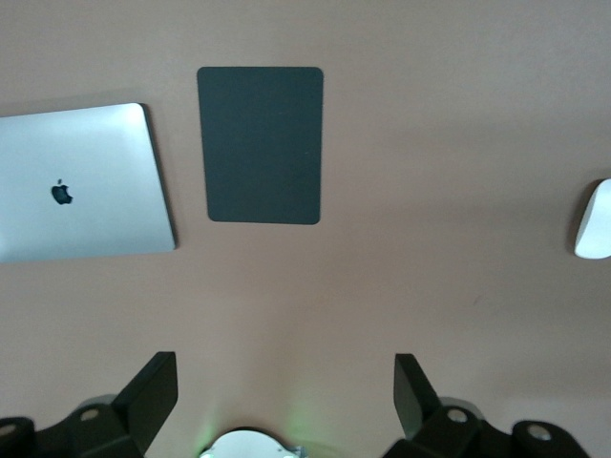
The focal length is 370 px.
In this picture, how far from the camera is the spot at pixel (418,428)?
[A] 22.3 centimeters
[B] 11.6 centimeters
B
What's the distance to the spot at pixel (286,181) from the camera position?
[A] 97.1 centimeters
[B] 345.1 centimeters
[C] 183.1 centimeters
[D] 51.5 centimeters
D
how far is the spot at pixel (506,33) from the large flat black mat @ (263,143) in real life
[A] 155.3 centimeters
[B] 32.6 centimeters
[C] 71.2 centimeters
B
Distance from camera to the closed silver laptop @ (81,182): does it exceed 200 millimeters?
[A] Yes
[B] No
A
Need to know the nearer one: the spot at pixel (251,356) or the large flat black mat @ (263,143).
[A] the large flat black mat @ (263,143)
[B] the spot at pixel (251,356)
A
